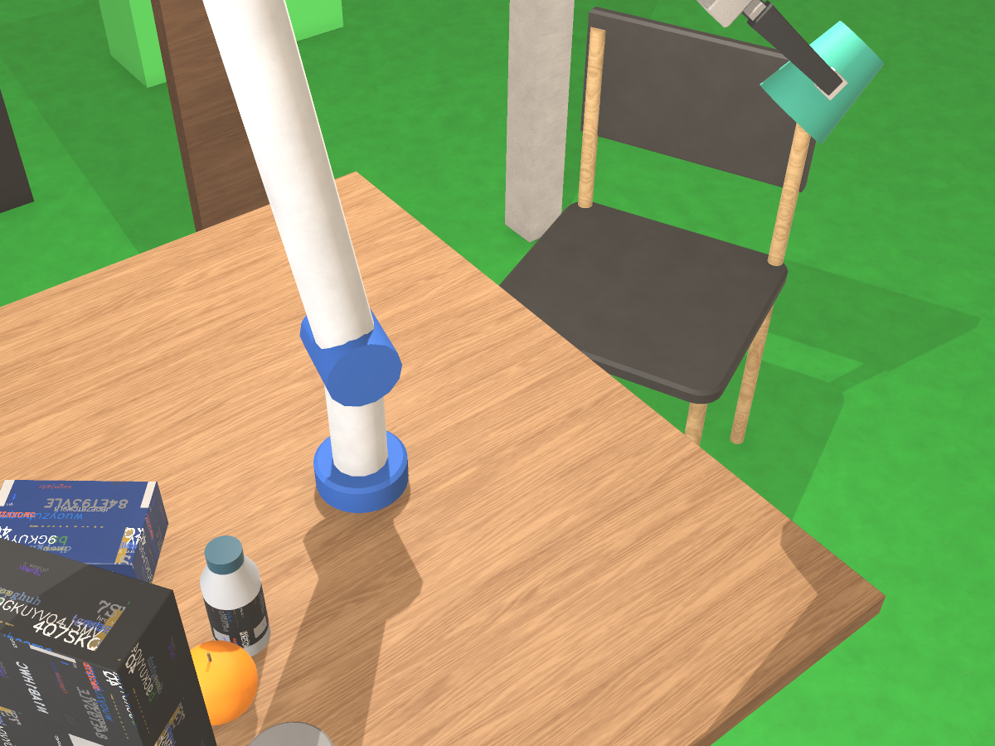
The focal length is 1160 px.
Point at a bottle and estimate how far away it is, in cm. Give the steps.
Location: (234, 596)
Opposite edges: (204, 602), (262, 591)
Apparent size = √((262 - 204)² + (602 - 591)²) = 59 px
Physical size ≈ 4.7 cm
Distance = focal length · physical size / apparent size = 1160 · 4.7 / 59 = 92.4 cm
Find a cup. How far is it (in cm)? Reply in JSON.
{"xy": [809, 97], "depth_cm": 104.7}
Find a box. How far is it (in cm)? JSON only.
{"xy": [88, 521], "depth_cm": 102.7}
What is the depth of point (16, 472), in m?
1.150
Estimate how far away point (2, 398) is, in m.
1.229
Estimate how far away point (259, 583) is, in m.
0.959
